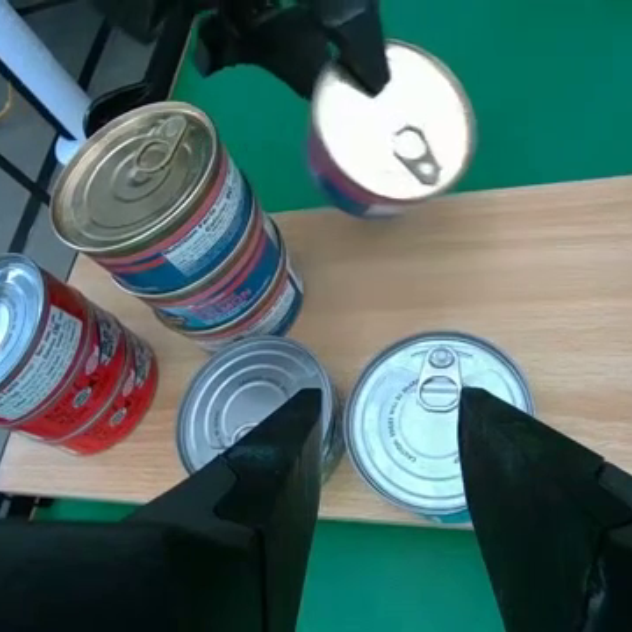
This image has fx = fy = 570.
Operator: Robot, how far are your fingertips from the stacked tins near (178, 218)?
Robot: About 16.4cm straight-line.
